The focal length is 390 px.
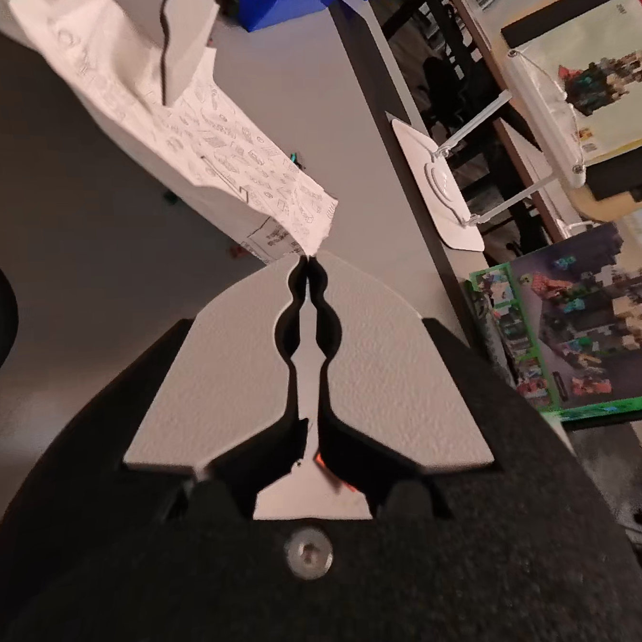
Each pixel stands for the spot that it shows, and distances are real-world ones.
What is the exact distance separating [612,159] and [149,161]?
53.7 cm

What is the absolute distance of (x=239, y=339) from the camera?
90 millimetres

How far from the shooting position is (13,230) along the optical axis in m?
0.175

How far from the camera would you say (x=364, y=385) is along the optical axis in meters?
0.080

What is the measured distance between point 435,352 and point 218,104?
0.238 m

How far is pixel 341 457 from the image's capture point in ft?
0.247

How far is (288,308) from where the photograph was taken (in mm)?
99

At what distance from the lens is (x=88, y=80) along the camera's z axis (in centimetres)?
13.5

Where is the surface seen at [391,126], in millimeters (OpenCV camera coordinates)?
(109, -303, 567)

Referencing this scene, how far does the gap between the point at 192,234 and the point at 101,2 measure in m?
0.126

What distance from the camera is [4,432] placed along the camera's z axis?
0.154 meters

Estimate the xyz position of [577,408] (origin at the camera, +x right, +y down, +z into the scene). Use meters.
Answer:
(0.269, 0.087, 0.426)

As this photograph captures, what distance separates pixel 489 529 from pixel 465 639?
0.053 ft

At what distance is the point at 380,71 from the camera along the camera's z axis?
24.76 inches

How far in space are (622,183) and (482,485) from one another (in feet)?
1.774

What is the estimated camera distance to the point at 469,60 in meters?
1.685

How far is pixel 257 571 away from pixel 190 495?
1.7cm

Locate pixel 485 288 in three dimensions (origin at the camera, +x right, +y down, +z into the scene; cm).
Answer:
(21.8, -4.7, 51.7)
